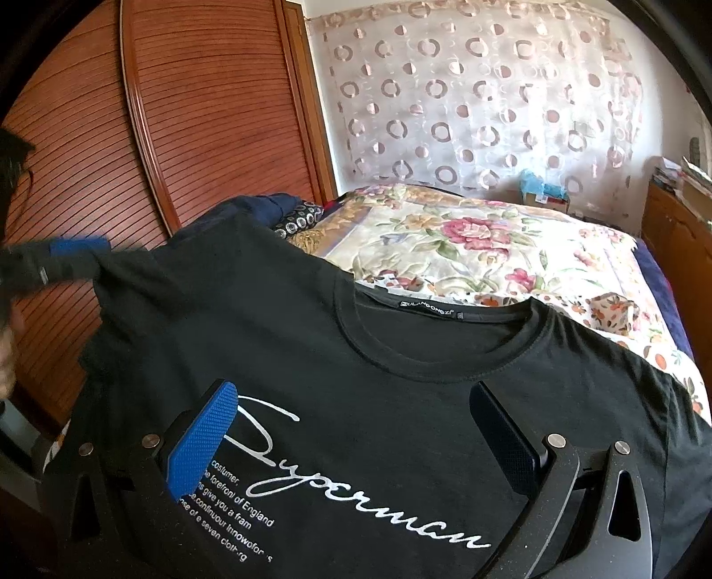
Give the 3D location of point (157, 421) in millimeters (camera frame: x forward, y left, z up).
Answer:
(170, 150, -90)

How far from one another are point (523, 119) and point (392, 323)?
1848 millimetres

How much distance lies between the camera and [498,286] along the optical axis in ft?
2.177

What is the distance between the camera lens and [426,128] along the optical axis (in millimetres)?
1555

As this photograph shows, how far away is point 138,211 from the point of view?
1.838ft

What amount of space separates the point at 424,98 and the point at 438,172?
536 mm

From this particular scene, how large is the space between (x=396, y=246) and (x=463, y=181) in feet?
3.976

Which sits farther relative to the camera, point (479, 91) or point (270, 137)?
point (479, 91)

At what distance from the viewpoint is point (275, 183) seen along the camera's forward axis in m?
0.978

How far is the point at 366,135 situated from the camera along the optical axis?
1.773 m

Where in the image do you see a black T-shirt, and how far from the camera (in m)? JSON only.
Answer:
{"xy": [400, 311], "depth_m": 0.241}

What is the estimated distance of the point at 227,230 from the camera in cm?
25.9

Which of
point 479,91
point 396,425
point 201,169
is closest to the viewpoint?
point 396,425

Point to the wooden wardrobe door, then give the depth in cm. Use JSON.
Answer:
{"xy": [200, 111], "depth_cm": 60.9}

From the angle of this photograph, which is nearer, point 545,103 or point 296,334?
point 296,334

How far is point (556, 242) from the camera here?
2.572 ft

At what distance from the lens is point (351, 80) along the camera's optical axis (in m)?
1.529

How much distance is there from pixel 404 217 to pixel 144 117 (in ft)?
3.153

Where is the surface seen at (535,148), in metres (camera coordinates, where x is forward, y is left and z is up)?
(1.266, -1.184, 1.000)
